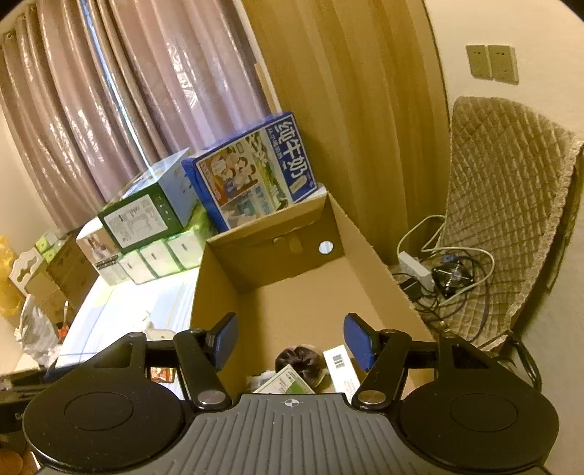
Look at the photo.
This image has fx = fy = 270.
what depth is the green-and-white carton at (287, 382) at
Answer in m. 0.271 m
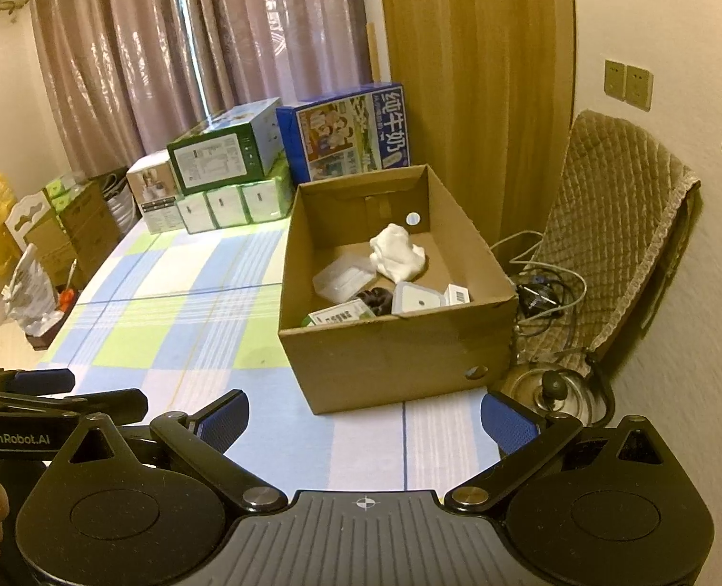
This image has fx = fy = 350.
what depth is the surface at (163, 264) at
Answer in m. 0.685 m
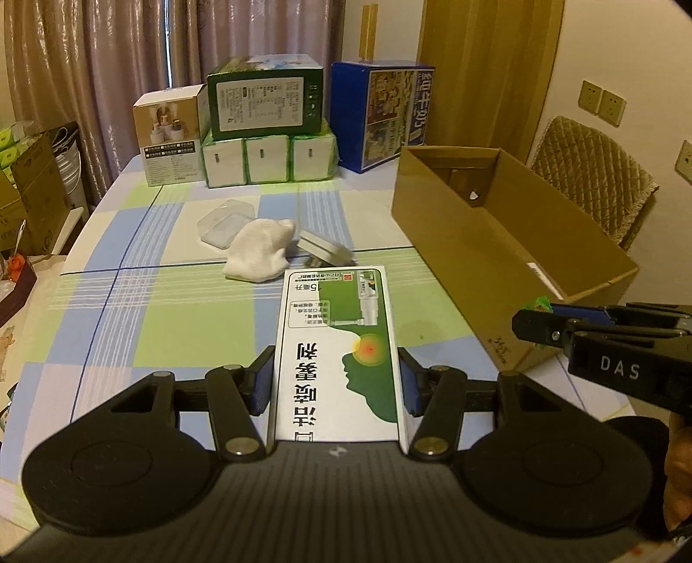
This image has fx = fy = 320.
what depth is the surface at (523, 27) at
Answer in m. 0.619 m
